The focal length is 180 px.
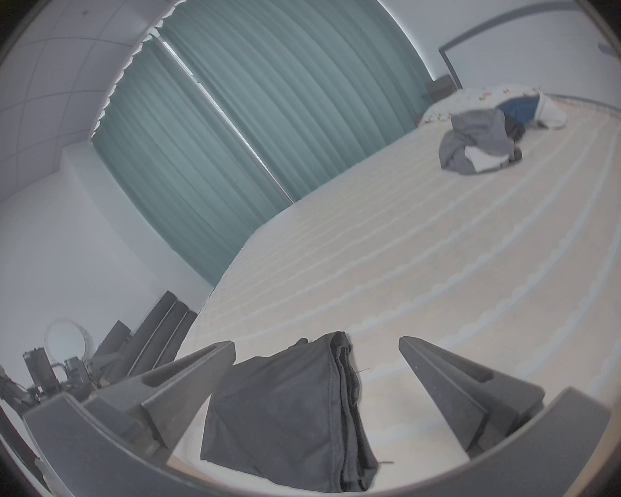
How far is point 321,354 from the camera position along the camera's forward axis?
246 mm

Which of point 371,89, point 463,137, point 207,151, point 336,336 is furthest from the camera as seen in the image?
point 207,151

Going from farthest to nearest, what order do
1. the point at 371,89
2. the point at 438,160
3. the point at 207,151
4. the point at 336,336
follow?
the point at 207,151 → the point at 371,89 → the point at 438,160 → the point at 336,336

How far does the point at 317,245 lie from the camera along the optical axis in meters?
0.57

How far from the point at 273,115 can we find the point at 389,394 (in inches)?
68.63

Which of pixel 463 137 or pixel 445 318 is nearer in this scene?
pixel 445 318

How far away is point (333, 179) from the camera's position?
122.5 centimetres

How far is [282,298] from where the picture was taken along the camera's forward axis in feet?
1.51

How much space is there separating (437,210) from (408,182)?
0.22m

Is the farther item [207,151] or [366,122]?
[207,151]

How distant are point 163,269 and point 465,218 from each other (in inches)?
102.33

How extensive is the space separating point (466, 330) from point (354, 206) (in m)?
0.53

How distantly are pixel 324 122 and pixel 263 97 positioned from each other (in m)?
0.55

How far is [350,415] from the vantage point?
15.9 centimetres

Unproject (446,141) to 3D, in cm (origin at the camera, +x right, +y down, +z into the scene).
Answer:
(39.7, -31.6, 41.0)

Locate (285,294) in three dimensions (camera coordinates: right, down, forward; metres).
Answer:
(-0.064, 0.119, 0.465)

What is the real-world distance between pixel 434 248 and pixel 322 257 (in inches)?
11.22

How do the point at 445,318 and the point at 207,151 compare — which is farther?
the point at 207,151

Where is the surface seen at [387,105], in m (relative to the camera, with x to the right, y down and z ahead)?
(0.640, -1.188, 1.211)

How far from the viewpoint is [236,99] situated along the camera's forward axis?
1.21 meters

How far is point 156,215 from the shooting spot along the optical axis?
5.929 ft

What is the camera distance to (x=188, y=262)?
215.3 centimetres

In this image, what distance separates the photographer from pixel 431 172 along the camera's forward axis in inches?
18.76
